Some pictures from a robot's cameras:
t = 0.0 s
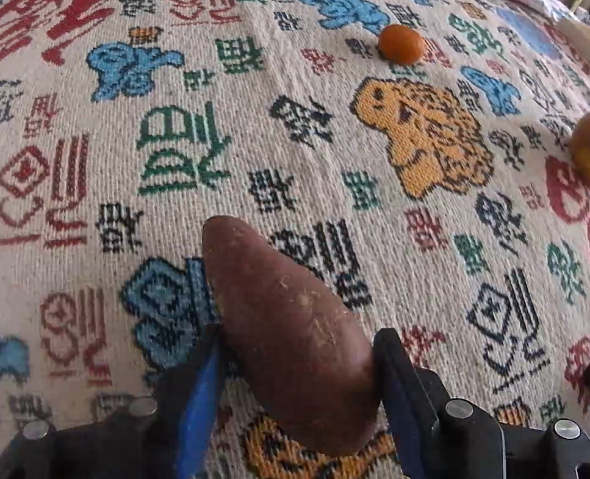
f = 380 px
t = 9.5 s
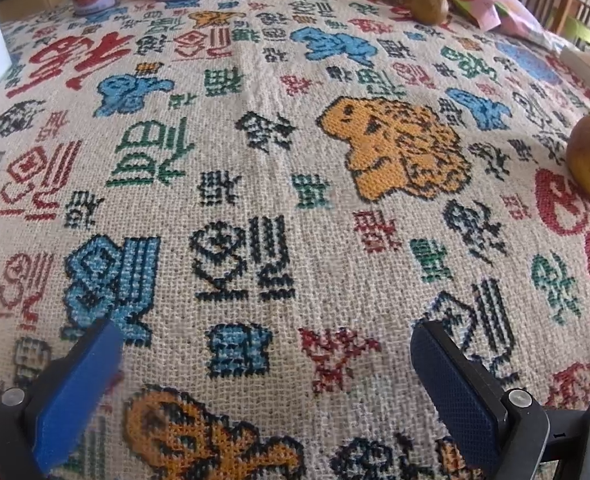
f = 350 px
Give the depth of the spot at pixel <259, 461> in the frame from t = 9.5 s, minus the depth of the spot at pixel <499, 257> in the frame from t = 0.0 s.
-8.1 centimetres

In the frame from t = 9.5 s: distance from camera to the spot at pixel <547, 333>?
13.0 centimetres

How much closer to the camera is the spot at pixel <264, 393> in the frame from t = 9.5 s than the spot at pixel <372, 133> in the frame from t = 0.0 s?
8.6 centimetres

